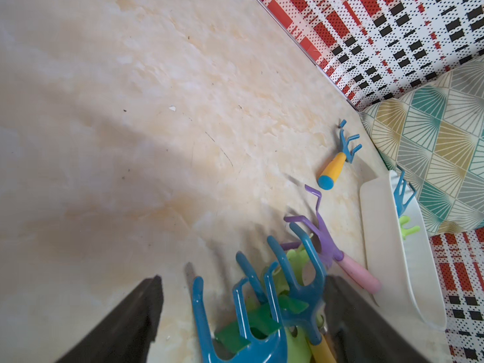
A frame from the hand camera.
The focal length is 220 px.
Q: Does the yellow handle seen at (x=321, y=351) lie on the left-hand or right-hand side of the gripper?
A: right
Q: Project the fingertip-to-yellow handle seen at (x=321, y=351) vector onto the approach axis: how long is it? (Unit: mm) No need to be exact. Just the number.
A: 57
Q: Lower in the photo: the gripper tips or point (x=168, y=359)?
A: point (x=168, y=359)
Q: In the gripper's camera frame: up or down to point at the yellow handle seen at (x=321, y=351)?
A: down
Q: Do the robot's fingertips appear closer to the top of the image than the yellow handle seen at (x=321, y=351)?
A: yes
